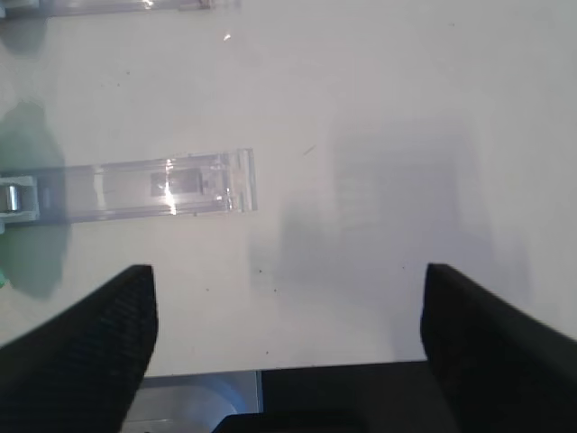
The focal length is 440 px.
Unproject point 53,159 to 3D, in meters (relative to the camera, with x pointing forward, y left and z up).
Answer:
(0.266, 0.143, 0.026)

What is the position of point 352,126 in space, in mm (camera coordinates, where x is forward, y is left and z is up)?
(270, -38, 47)

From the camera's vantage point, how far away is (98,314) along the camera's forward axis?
0.294ft

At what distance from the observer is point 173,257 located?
0.267m

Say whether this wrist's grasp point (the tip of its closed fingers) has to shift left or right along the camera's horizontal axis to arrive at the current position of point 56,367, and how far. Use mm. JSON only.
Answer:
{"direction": "left", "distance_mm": 38}

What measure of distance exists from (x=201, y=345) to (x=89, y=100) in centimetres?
16.2

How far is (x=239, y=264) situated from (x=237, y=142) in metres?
0.075

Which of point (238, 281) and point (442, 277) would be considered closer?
point (442, 277)

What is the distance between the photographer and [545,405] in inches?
2.70

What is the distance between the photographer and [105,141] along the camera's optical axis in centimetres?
26.7

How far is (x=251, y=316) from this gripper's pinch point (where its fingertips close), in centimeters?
15.3

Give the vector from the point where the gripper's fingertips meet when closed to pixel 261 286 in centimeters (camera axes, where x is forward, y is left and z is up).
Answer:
(14.5, 1.7, -2.6)

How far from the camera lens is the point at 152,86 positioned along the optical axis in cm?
26.8

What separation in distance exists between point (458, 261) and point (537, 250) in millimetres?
49

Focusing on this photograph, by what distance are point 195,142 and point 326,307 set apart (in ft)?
0.420

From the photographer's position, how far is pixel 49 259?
26.5 centimetres

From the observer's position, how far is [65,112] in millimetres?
267

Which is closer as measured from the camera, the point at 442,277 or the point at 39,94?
the point at 442,277

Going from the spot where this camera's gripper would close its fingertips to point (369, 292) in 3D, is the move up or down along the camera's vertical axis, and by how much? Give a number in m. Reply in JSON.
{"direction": "down", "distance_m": 0.030}

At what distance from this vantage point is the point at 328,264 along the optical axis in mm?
269

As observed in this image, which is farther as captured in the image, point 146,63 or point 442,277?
point 146,63

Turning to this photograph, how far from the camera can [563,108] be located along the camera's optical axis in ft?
0.895

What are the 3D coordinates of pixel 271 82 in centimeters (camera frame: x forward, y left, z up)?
(26.9, 1.2, 7.3)

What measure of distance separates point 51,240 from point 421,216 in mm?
224

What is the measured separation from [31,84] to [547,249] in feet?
1.077
